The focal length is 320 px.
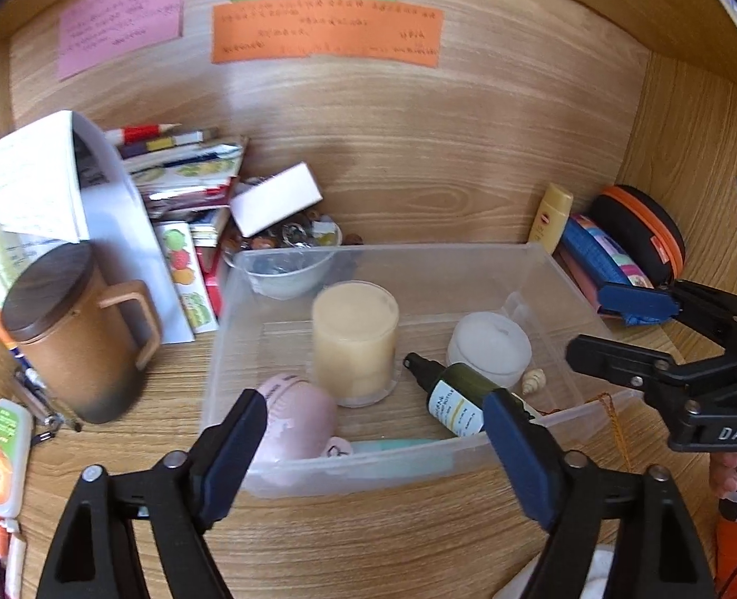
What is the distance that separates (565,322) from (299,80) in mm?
310

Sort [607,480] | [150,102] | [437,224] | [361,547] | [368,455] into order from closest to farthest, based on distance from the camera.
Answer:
1. [607,480]
2. [368,455]
3. [361,547]
4. [150,102]
5. [437,224]

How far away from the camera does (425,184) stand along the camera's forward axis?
336 mm

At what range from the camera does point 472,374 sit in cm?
19.4

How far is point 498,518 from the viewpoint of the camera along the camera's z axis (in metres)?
0.16

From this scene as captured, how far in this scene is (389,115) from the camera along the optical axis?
27.9 centimetres

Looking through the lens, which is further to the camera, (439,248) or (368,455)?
(439,248)

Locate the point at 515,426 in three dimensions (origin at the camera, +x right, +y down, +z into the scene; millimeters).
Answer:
(44, 38, 84)

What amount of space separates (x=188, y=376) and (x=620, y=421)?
0.38 m

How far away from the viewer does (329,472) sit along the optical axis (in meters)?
0.12

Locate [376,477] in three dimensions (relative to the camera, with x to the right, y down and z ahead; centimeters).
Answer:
(0.4, 9.3, 15.2)

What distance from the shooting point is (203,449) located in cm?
7.3

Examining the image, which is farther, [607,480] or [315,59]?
[315,59]

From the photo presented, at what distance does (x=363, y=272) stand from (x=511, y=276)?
5.44 inches

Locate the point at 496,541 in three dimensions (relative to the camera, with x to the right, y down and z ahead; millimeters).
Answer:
(79, 151, 149)

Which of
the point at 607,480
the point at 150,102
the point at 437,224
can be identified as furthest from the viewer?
the point at 437,224

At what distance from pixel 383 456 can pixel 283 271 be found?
16.5 centimetres

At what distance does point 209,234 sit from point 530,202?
37.3 centimetres

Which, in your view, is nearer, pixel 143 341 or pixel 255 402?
pixel 255 402

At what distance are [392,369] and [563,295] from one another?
15.2cm

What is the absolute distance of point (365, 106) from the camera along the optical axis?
0.881 ft

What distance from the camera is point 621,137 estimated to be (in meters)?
0.31

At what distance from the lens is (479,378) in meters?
0.19
